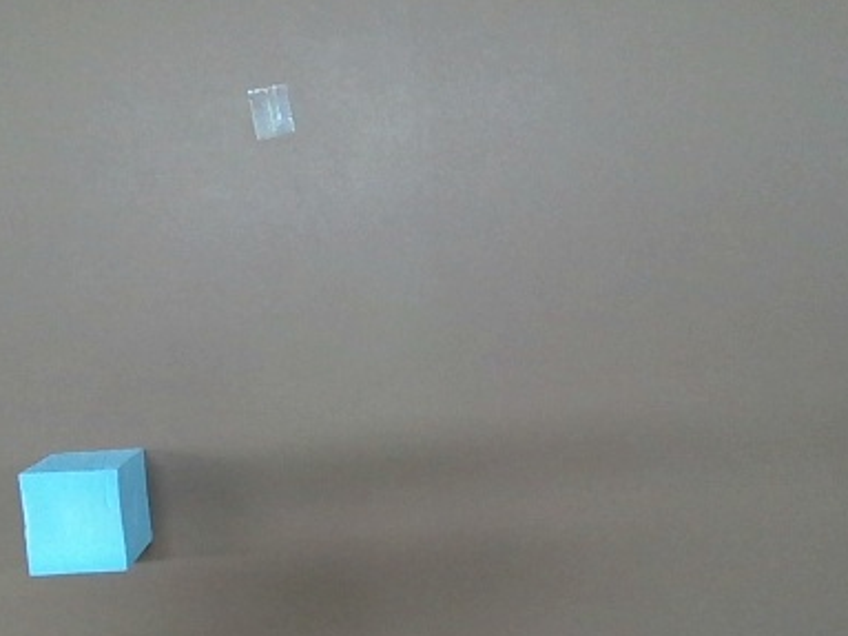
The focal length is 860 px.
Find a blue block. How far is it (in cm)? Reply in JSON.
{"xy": [83, 497], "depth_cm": 48.7}
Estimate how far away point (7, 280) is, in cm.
53.4
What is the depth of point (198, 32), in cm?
50.7
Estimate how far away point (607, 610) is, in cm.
55.8
